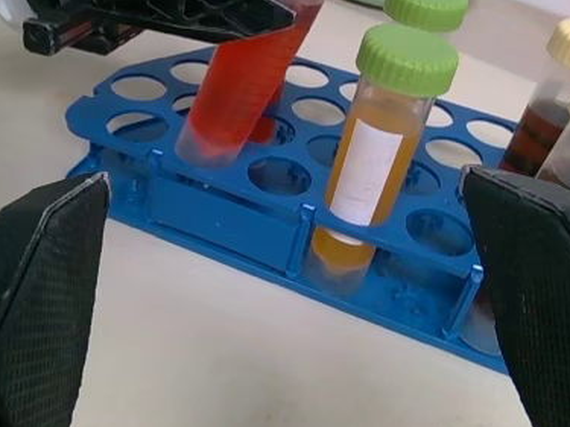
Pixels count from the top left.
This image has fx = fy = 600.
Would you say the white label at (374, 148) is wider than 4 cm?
no
